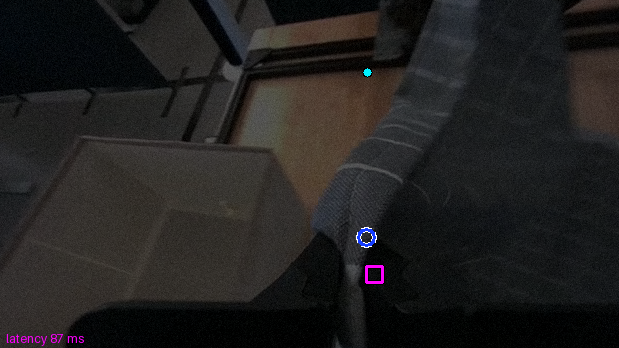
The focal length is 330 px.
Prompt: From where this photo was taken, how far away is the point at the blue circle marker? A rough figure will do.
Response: 8 centimeters.

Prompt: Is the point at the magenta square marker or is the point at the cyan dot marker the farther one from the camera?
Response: The point at the cyan dot marker.

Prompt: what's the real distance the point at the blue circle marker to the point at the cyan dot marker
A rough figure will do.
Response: 59 centimeters.

